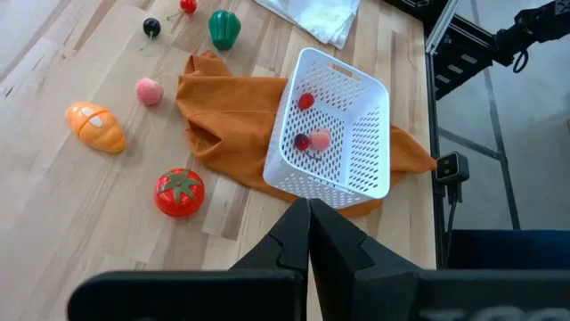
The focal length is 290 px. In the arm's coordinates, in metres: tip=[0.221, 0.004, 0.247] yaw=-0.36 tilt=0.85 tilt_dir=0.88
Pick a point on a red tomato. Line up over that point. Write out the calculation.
Red tomato: pixel (179, 188)
Spot straight below the gripper: (216, 270)
Error right in the picture ≈ -0.055 m
Error up in the picture ≈ 0.078 m
Picture right, in the arm's axes = (cos(yaw), sin(yaw)) = (cos(-0.36), sin(-0.36)) = (0.936, -0.352)
Picture up, in the arm's axes = (-sin(yaw), cos(yaw)) = (0.352, 0.936)
Move = error right × picture right + error up × picture up = -0.055 × (0.936, -0.352) + 0.078 × (0.352, 0.936) = (-0.024, 0.092) m
Target = tip + move = (0.221, 0.004) + (-0.024, 0.092) = (0.197, 0.096) m
Distance to move = √((-0.024)² + 0.092²) = 0.095 m
Lined up to begin with (within 0.02 m)? 0.095 ≥ 0.02, so no
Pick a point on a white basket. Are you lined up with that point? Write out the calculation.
White basket: pixel (359, 102)
Spot straight below the gripper: (216, 270)
Error right in the picture ≈ 0.192 m
Error up in the picture ≈ 0.255 m
Picture right, in the arm's axes = (cos(yaw), sin(yaw)) = (cos(-0.36), sin(-0.36)) = (0.936, -0.352)
Picture up, in the arm's axes = (-sin(yaw), cos(yaw)) = (0.352, 0.936)
Move = error right × picture right + error up × picture up = 0.192 × (0.936, -0.352) + 0.255 × (0.352, 0.936) = (0.269, 0.171) m
Target = tip + move = (0.221, 0.004) + (0.269, 0.171) = (0.490, 0.175) m
Distance to move = √(0.269² + 0.171²) = 0.319 m
Lined up (within 0.02 m)? 0.319 ≥ 0.02, so no
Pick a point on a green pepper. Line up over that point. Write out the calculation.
Green pepper: pixel (224, 25)
Spot straight below the gripper: (216, 270)
Error right in the picture ≈ -0.031 m (measured parallel to the ground, though from here the point appears right of the landing spot)
Error up in the picture ≈ 0.342 m
Picture right, in the arm's axes = (cos(yaw), sin(yaw)) = (cos(-0.36), sin(-0.36)) = (0.936, -0.352)
Picture up, in the arm's axes = (-sin(yaw), cos(yaw)) = (0.352, 0.936)
Move = error right × picture right + error up × picture up = -0.031 × (0.936, -0.352) + 0.342 × (0.352, 0.936) = (0.091, 0.331) m
Target = tip + move = (0.221, 0.004) + (0.091, 0.331) = (0.312, 0.335) m
Distance to move = √(0.091² + 0.331²) = 0.343 m
Lined up to begin with (within 0.02 m)? 0.343 ≥ 0.02, so no
